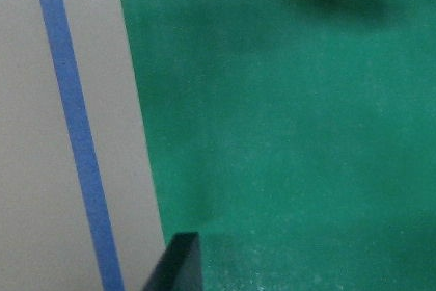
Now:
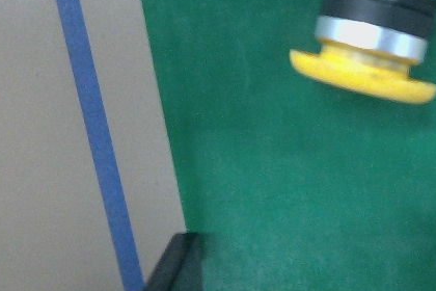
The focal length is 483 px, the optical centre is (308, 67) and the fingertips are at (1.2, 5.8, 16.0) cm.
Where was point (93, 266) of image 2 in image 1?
[77, 274]
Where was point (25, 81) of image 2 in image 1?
[6, 72]
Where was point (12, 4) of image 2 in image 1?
out of view
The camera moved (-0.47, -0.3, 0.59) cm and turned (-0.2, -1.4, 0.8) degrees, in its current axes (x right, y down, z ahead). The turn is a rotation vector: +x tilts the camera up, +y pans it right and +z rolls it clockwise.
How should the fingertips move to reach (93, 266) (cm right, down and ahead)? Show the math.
Match in image 1: (77, 274)
Lens distortion: small
Without the rotation = (77, 274) rotated by (0.2, 1.4, -0.8) degrees = (95, 273)
Parallax in y = 273 - 266 = 7 px, too small to triangulate
Depth by eye ≈ 22.6 cm
Right of the camera = (x - centre x) · depth / focal length = (93 - 308) · 22.6 / 483 = -10.1 cm
Down from the camera = (y - centre y) · depth / focal length = (266 - 67) · 22.6 / 483 = 9.3 cm
Offset = (right, down, depth) - fingertips = (-10.1, 9.3, 22.6) - (1.2, 5.8, 16.0) = (-11.3, 3.5, 6.6) cm
Between the fingers? no
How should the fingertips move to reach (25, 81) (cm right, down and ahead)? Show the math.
Match in image 1: (6, 72)
Lens distortion: small
Without the rotation = (6, 72) rotated by (0.2, 1.4, -0.8) degrees = (22, 74)
Parallax in y = 74 - 81 = -7 px, too small to triangulate
Depth by eye ≈ 21.3 cm
Right of the camera = (x - centre x) · depth / focal length = (25 - 308) · 21.3 / 483 = -12.5 cm
Down from the camera = (y - centre y) · depth / focal length = (81 - 67) · 21.3 / 483 = 0.6 cm
Offset = (right, down, depth) - fingertips = (-12.5, 0.6, 21.3) - (1.2, 5.8, 16.0) = (-13.7, -5.2, 5.3) cm
Between the fingers? no
